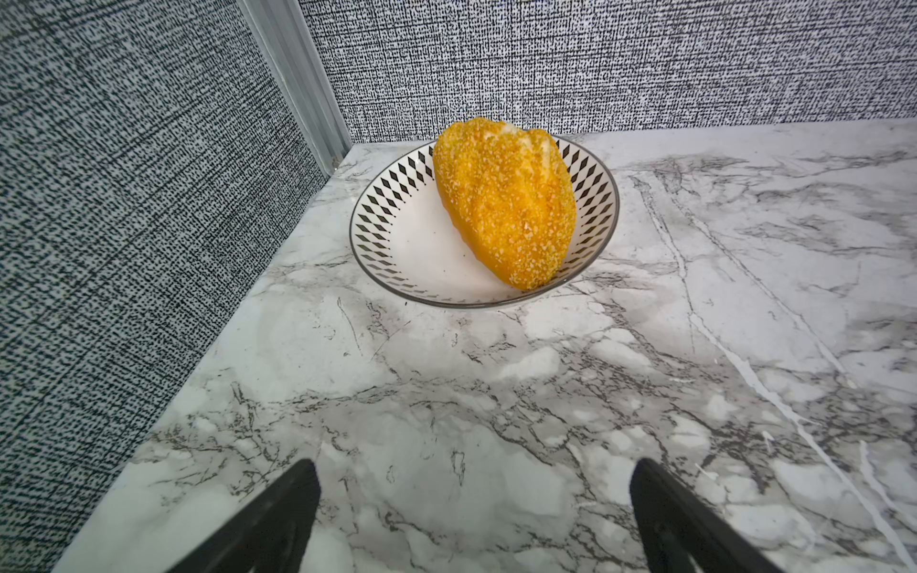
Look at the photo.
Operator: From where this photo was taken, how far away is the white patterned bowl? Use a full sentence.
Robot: The picture puts the white patterned bowl at a depth of 26.8 centimeters.
